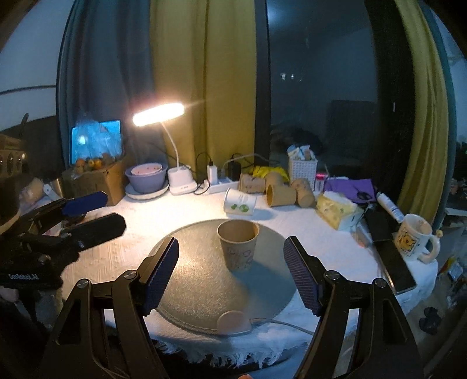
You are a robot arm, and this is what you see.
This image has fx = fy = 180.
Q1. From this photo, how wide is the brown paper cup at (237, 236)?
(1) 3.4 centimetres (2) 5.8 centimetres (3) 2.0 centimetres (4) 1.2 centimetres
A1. 2

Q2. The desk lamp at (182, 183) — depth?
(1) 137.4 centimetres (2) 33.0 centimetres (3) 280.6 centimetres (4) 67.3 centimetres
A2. 4

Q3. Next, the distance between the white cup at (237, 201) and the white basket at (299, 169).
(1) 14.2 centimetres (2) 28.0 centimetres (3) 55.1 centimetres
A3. 2

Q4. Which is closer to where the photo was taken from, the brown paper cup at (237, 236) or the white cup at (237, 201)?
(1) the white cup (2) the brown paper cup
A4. 2

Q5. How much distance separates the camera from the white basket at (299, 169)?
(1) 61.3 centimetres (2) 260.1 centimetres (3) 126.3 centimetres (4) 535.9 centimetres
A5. 1

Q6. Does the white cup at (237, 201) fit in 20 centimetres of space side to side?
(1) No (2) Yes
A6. 2

